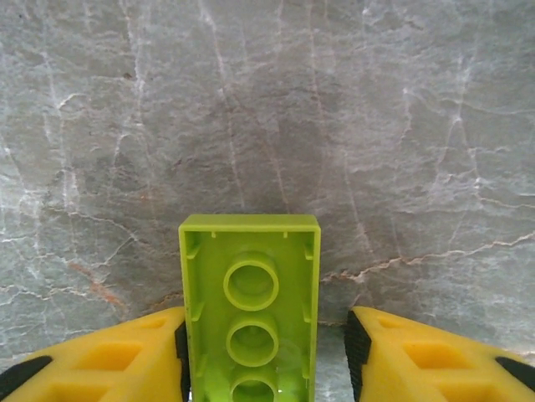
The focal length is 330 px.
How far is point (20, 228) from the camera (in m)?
0.089
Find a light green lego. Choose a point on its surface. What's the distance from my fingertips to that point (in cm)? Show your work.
Where the fingertips would meet: at (272, 321), depth ≈ 9.3 cm
Light green lego: at (252, 265), depth ≈ 8.1 cm
Forward = object depth - fingertip depth = 8.1 - 9.3 = -1.2 cm
Right of the fingertips ≈ -0.5 cm
Down from the fingertips ≈ -1.8 cm
Distance = sqrt(forward^2 + right^2 + down^2) = sqrt((-1.2)^2 + (-0.5)^2 + (-1.8)^2) = 2.2 cm
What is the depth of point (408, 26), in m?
0.075
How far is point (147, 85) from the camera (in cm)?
7.9
